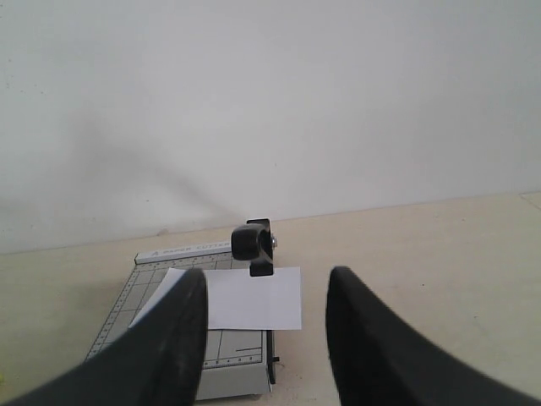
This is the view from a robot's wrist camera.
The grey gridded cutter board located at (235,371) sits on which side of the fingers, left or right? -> left
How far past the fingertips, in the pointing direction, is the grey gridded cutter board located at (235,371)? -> 0.187 m
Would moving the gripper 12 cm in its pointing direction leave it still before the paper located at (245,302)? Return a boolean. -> true
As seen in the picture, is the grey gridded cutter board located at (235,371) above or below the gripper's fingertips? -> below
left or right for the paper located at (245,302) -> left
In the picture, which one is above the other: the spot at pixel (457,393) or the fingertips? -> the fingertips
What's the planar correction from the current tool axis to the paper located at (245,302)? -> left 0.022 m, down 0.207 m
